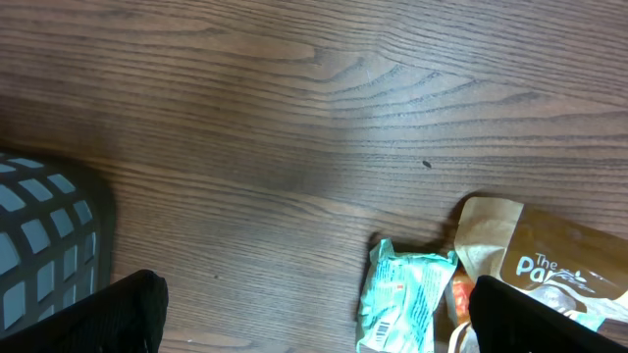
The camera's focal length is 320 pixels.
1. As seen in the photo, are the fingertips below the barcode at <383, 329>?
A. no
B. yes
A
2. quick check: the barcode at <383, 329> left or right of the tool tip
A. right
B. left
A
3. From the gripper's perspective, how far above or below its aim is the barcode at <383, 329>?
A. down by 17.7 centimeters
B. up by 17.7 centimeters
A
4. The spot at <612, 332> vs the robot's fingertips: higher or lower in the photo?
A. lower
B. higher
A
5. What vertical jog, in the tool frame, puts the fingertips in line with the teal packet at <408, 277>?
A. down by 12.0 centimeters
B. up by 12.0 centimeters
A
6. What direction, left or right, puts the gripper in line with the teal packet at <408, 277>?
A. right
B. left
A
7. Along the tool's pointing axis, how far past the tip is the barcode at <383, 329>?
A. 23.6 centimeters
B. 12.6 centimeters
B
